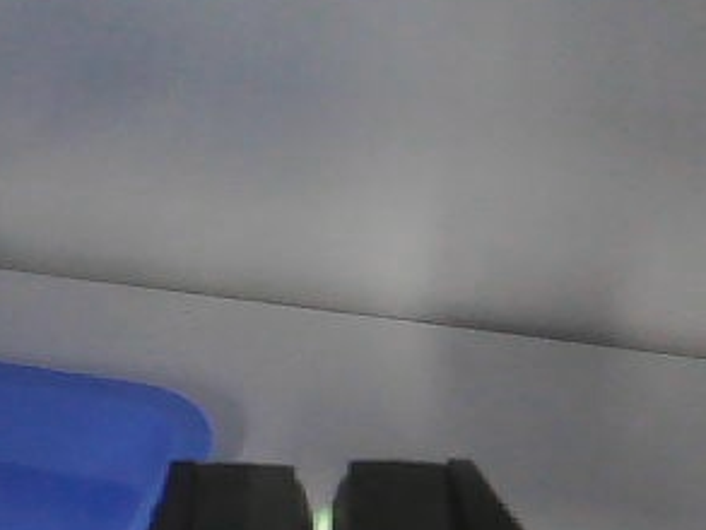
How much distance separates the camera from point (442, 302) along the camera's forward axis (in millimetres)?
578

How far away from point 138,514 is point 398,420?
134 millimetres

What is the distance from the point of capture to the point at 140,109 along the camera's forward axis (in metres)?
0.559

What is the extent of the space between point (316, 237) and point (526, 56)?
5.26 inches

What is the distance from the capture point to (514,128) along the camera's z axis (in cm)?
53.3

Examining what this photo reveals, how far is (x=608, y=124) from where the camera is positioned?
524 mm

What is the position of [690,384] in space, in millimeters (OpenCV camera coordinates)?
(149, 53, 537)

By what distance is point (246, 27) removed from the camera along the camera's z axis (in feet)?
1.745

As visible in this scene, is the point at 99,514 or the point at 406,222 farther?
the point at 406,222

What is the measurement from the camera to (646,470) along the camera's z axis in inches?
18.82

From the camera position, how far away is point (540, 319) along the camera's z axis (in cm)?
57.3

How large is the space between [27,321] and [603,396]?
0.264 m

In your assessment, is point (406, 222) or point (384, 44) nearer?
point (384, 44)

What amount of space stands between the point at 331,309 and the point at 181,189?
0.094 m

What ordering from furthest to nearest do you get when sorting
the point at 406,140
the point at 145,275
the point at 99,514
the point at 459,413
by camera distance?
the point at 145,275
the point at 406,140
the point at 459,413
the point at 99,514

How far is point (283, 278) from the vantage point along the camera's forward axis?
1.924ft

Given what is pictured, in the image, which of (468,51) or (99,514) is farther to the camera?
(468,51)

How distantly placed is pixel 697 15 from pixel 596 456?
0.186 meters

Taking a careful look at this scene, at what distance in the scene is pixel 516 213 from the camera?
551mm

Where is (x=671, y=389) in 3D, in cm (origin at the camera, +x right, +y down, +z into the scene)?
(14.0, 5.5, 53.2)

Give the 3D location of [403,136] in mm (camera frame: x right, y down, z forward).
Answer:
(23, -59, 543)

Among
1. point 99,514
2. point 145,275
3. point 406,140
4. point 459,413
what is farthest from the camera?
point 145,275

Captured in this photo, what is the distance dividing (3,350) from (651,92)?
306mm
